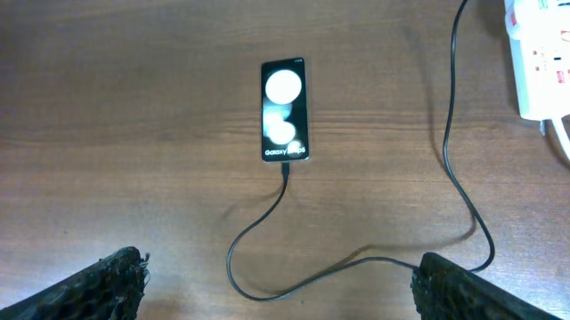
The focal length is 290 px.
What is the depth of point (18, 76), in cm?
59.4
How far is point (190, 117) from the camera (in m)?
0.483
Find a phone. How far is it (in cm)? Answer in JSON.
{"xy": [283, 81], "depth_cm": 45.5}
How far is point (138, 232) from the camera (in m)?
0.453
